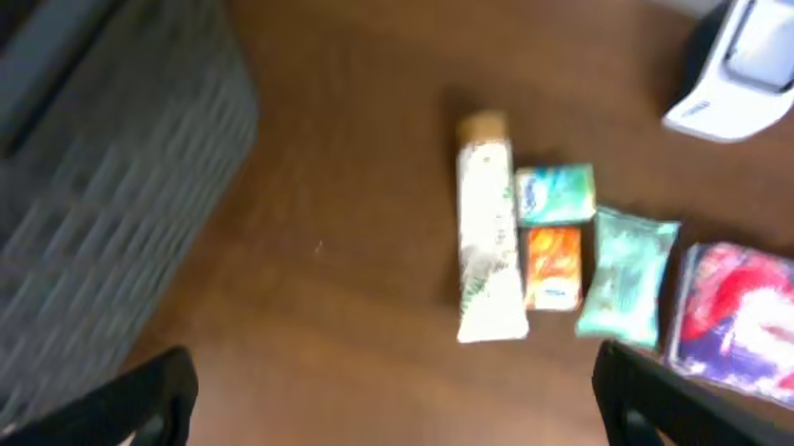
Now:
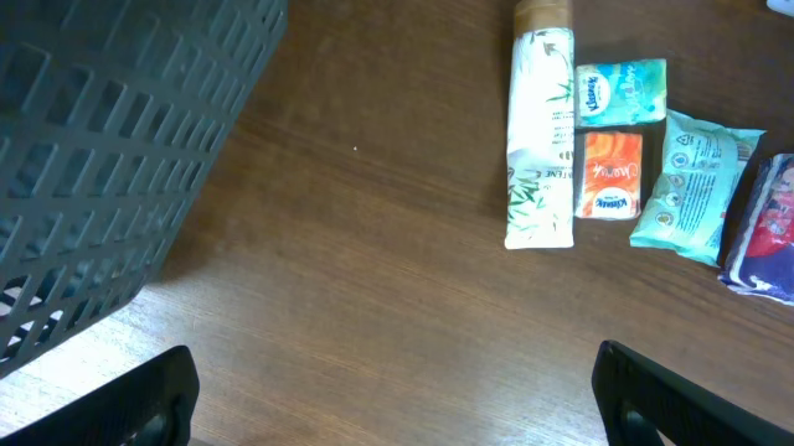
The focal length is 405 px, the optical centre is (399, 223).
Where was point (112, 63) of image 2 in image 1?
[94, 197]
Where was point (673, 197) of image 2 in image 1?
[609, 285]
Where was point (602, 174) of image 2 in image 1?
[545, 265]
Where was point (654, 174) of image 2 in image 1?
[591, 264]
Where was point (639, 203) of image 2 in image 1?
[581, 292]
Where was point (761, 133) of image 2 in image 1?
[677, 226]
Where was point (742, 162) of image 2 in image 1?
[665, 253]
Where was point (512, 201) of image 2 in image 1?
[466, 292]
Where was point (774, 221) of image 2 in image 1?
[699, 305]
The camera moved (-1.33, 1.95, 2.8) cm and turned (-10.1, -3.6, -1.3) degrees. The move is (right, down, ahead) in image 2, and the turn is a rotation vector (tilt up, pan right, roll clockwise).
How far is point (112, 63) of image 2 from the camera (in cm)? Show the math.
Same point in image 1: (94, 197)
Lens distortion: small
Corrected for the turn = (94, 197) rotated by (10.1, 3.6, 1.3) degrees = (126, 120)
Disparity in y = 120 - 63 = 57 px
Pixels from centre = 120 - 223 = -103 px
Depth = (focal length * move down - pixels from centre * move ahead) / disparity = (405 * 1.95 - (-103) * 2.8) / 57 = (789.75 - (-288.4)) / 57 = 1078.15 / 57 = 18.9 cm
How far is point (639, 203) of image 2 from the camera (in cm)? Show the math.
Same point in image 1: (581, 292)
Lens distortion: small
Corrected for the turn = (581, 292) rotated by (10.1, 3.6, 1.3) degrees = (609, 225)
Disparity in x = 609 - 639 = -30 px
Pixels from centre = 609 - 399 = 210 px
Depth = (focal length * move right - pixels from centre * move ahead) / disparity = (405 * (-1.33) - 210 * 2.8) / (-30) = (-538.65 - 588) / (-30) = -1126.65 / (-30) = 37.6 cm
